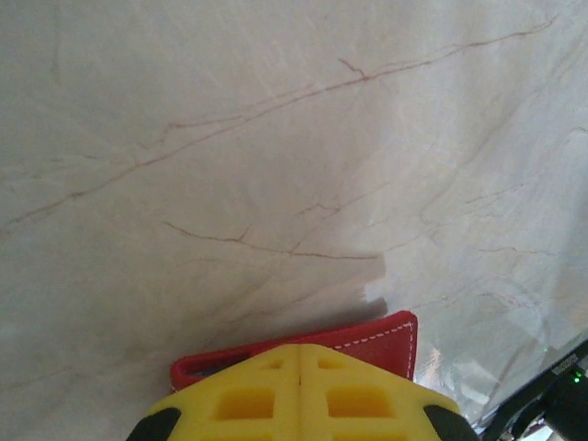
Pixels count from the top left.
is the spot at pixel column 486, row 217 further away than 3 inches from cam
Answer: Yes.
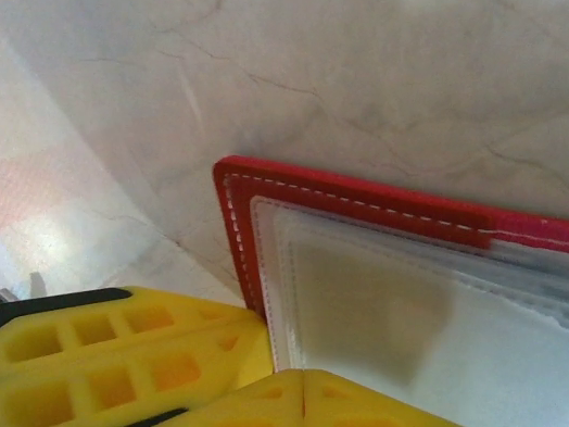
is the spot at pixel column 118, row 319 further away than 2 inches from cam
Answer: Yes.
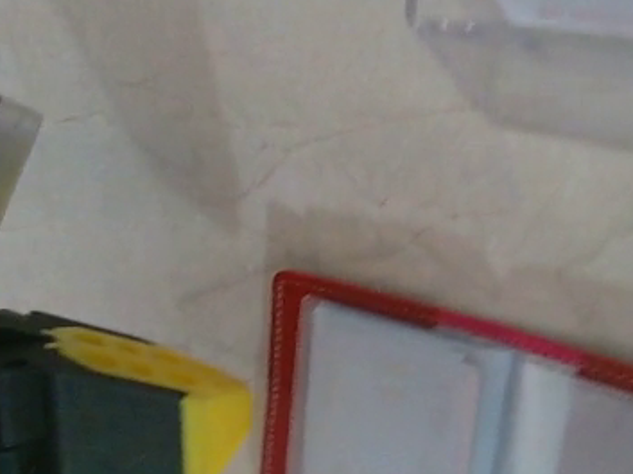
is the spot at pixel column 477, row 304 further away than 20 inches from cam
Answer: No.
